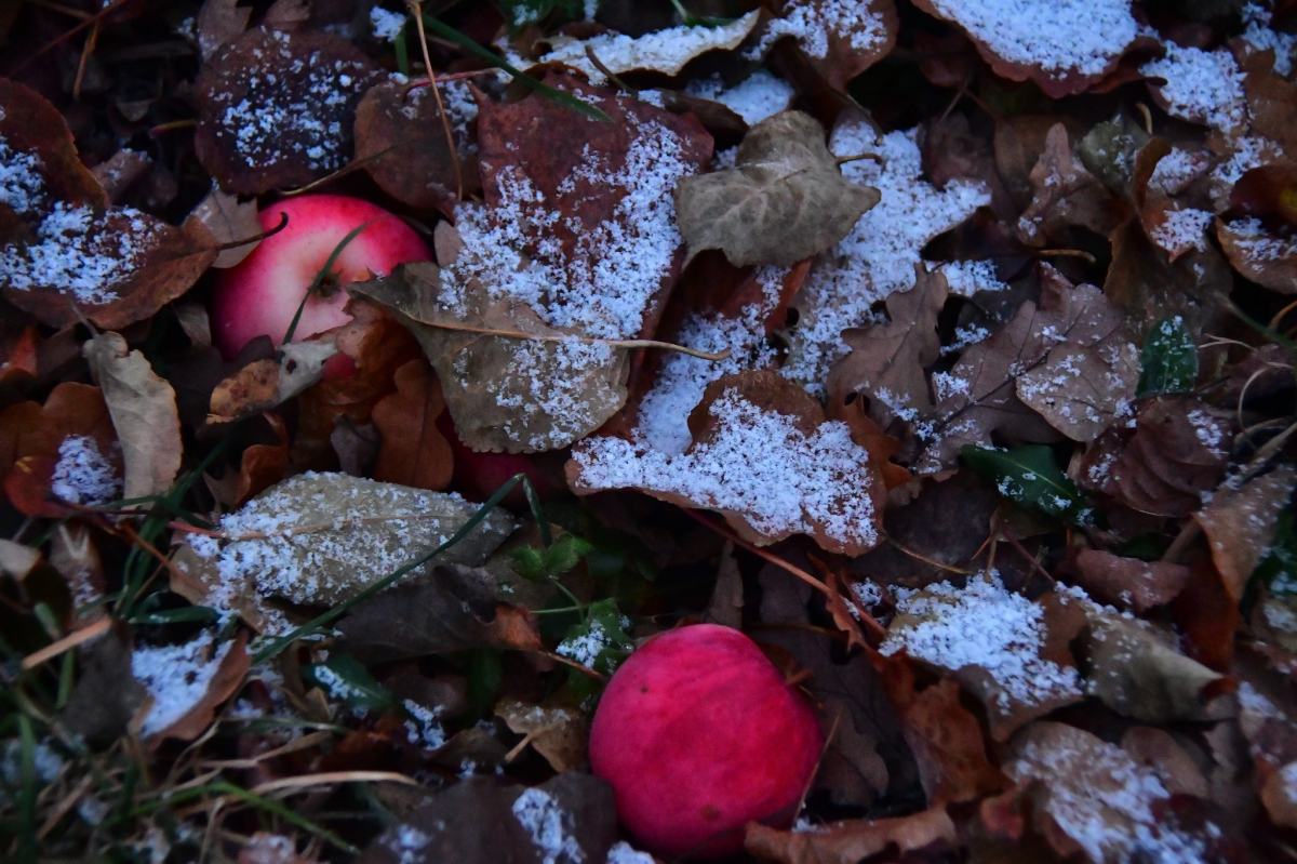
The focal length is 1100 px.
> Range to the red apple at (702, 741) (cm)? Answer in a sentence.
The depth is 27.2 centimetres.
> The fallen leaf at (336, 537) and the spot at pixel (1195, 0): which is further from the camera? Answer in a sentence.
The spot at pixel (1195, 0) is further away.
> how far apart the fallen leaf at (336, 537) and the dry brown leaf at (753, 466)
I need it in cm. Tell me briefly.
Close to 11.9 centimetres.
> From this vantage point, how far off is the dry brown leaf at (753, 466) (cm)? Tell me briefly.
Estimated at 31.6 centimetres.
> How far is the spot at pixel (453, 362) from where the picture was taken (cm)? Tell me briefly.
Approximately 31.7 centimetres.
> Tell me the distance between the spot at pixel (1195, 0) and the red apple at (702, 741). I need it in cm. Tell me briefly.
roughly 29.4 centimetres
> If I'm looking through this camera, how far away is the spot at pixel (1059, 375) (cm)? Tell me briefly.
About 32.3 centimetres.
